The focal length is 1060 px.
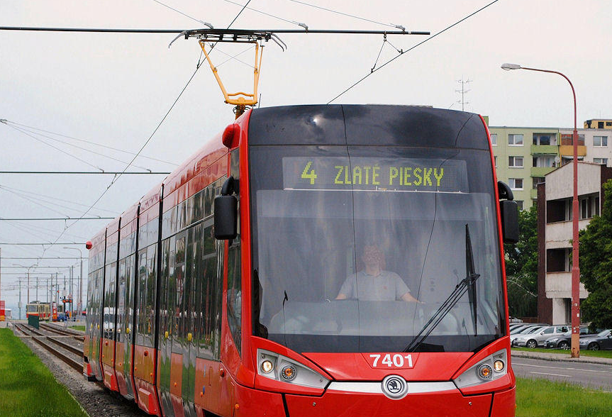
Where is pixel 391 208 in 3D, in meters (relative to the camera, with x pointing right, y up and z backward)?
(0.69, 0.00, -8.54)

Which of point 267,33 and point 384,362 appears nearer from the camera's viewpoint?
point 384,362

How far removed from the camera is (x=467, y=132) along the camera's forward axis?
29.5 ft

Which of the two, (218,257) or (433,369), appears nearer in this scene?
(433,369)

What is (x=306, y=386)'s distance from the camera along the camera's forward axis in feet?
25.5

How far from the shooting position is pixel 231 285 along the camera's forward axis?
8.78m

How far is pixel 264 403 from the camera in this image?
7828 mm

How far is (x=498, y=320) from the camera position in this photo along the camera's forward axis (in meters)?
8.35

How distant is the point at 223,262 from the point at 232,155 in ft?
3.02

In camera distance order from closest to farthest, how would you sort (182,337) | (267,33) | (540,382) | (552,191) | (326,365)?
(326,365), (182,337), (267,33), (540,382), (552,191)

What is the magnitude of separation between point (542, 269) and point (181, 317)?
58.6m

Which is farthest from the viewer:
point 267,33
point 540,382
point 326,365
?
point 540,382

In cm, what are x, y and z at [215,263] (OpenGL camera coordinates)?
(-81, -49, -951)

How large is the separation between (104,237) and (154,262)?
8041 millimetres

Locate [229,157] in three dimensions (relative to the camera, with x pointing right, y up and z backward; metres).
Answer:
(-0.67, 0.45, -9.27)

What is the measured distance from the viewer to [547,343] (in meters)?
56.7

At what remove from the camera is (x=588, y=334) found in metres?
56.3

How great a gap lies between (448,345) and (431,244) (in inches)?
33.8

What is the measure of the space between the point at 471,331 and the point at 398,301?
0.62 meters

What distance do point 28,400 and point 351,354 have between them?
11744 millimetres

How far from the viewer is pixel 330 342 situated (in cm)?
791

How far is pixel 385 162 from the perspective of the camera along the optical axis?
8738 millimetres

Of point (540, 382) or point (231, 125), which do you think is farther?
point (540, 382)
